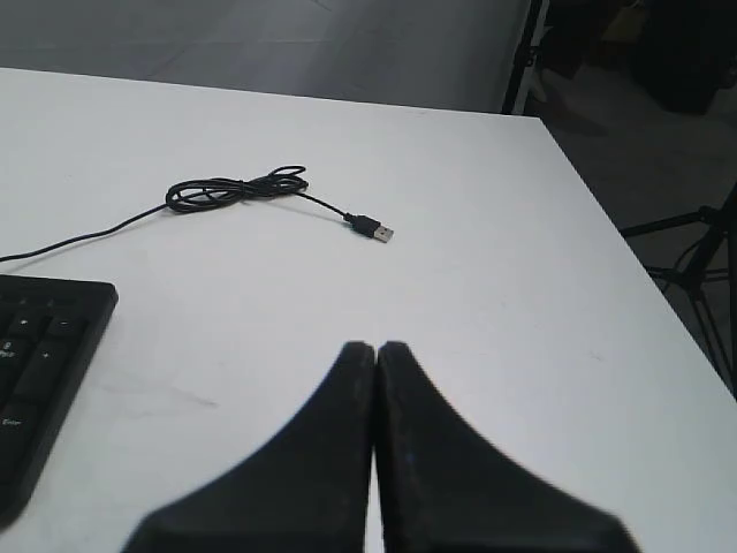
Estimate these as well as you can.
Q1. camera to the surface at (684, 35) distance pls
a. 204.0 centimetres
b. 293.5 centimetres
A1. b. 293.5 centimetres

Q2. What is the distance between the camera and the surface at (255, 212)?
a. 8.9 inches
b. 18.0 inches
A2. b. 18.0 inches

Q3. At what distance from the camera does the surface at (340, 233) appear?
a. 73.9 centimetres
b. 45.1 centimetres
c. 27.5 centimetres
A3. b. 45.1 centimetres

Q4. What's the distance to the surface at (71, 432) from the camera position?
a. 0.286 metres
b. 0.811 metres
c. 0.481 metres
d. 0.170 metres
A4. a. 0.286 metres

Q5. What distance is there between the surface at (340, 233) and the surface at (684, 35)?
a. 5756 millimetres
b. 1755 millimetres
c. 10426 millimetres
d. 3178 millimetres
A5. d. 3178 millimetres

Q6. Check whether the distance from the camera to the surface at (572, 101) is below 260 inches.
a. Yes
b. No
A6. a. Yes

